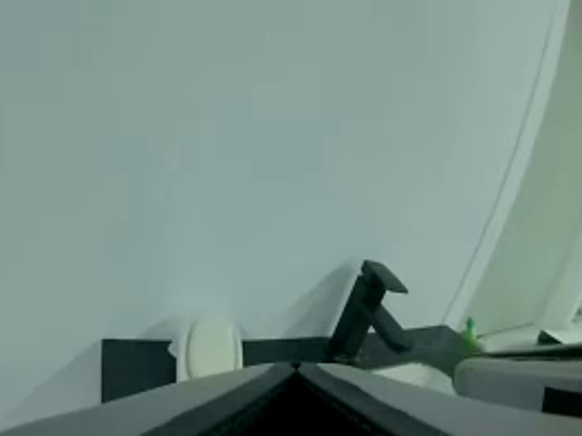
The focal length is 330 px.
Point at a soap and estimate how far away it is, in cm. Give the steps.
Position in the image: (214, 346)
Edges: (175, 352), (241, 343)
Size in pixels = √((241 − 175)² + (352 − 343)²) = 67 px
True size ≈ 8.4 cm
Distance = focal length × true size / size in pixels = 330 × 8.4 / 67 = 41.4 cm
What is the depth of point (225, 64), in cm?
36.8
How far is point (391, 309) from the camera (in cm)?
65.6
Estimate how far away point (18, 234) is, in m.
0.321
